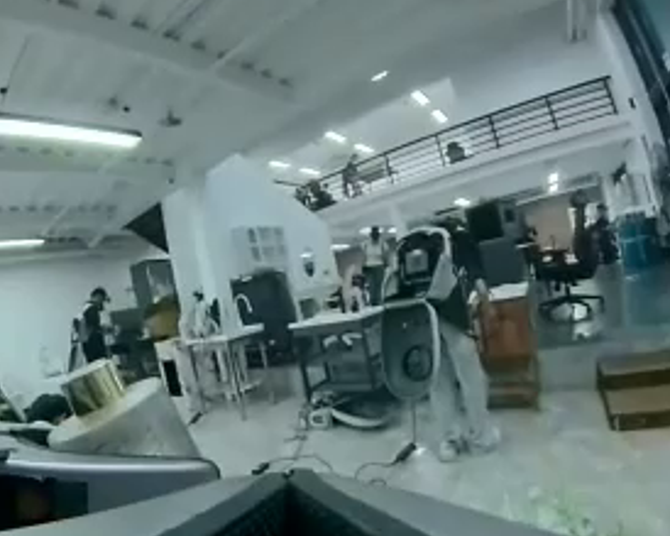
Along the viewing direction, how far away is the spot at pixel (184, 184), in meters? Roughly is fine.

3.89 meters

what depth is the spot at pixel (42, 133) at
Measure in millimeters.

2024 millimeters

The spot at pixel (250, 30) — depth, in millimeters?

2240 millimeters

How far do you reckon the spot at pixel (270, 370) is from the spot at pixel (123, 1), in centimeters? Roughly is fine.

314 centimeters

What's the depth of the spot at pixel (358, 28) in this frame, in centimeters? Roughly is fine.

252 centimeters

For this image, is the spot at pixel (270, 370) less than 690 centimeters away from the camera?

yes

